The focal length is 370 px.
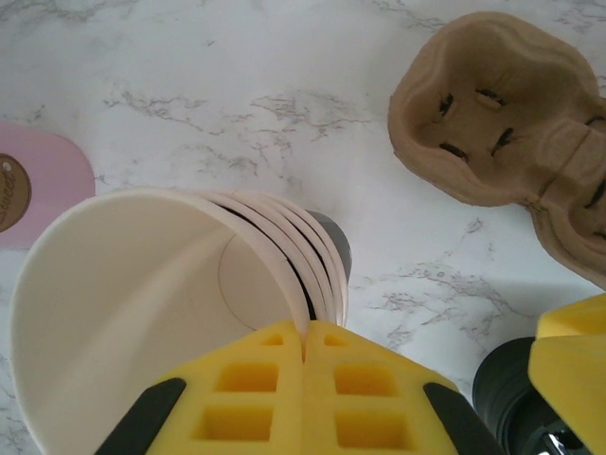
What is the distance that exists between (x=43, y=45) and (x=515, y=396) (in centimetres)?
47.8

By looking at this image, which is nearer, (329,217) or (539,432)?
(539,432)

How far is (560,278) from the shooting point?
270 mm

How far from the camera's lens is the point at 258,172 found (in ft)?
1.017

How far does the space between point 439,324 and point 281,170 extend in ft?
0.572

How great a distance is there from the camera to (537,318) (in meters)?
0.273

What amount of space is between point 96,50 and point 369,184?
0.278 metres

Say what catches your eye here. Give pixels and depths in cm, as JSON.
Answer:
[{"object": "top cup", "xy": [123, 313], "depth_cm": 14.4}, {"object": "brown pulp cup carrier", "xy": [502, 104], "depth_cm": 25.5}]

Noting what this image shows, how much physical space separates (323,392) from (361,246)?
23.7 centimetres

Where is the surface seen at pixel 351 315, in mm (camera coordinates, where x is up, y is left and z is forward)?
(-71, -40, 295)

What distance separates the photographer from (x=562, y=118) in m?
0.218

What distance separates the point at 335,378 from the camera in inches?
2.74

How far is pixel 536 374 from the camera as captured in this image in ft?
0.385

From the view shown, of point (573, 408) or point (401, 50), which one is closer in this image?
point (573, 408)

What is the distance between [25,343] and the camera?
0.373 ft

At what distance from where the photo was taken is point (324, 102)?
30.1 centimetres

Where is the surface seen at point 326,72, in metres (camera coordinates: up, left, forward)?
(0.125, -0.020, 0.302)

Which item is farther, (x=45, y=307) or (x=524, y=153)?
(x=524, y=153)
